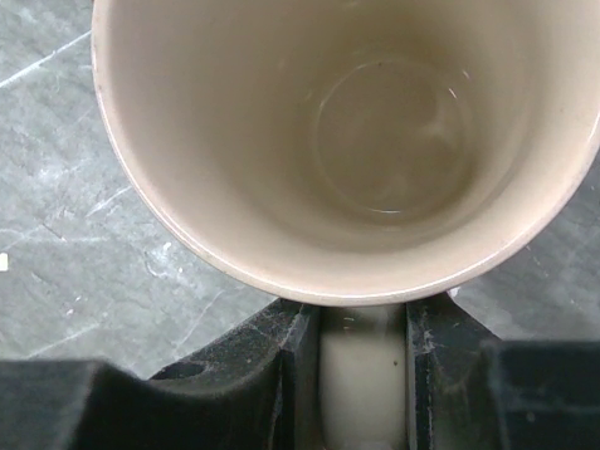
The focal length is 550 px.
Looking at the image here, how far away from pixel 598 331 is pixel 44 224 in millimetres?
261

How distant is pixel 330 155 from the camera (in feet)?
0.728

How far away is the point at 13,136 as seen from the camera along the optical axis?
28.7cm

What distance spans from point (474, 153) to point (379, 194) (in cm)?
4.1

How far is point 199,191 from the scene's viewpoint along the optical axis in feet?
0.360

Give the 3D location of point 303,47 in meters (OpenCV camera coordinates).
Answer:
(0.002, -0.056, 0.172)

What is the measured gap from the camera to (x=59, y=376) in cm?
3.9

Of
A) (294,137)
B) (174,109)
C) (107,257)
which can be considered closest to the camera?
(174,109)

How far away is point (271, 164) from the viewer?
16.2cm

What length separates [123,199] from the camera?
27.3 centimetres

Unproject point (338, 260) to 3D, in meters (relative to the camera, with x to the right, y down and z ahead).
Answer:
(0.008, 0.007, 0.106)

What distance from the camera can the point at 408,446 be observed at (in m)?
0.112

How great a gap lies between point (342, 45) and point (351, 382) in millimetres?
125

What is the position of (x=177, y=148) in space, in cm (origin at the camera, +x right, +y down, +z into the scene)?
(-2.3, -1.5, 11.2)

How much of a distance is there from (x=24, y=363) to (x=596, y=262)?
0.234 m

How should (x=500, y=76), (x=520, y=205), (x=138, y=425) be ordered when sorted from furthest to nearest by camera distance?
1. (x=500, y=76)
2. (x=520, y=205)
3. (x=138, y=425)

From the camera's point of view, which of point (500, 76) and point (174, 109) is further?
point (500, 76)

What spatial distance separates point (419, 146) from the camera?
21.5 cm

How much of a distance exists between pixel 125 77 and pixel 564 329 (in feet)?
0.665

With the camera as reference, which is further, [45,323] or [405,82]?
[45,323]

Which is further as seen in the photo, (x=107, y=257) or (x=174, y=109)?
(x=107, y=257)

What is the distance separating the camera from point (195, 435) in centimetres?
5.3

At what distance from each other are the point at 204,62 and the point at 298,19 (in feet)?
0.138
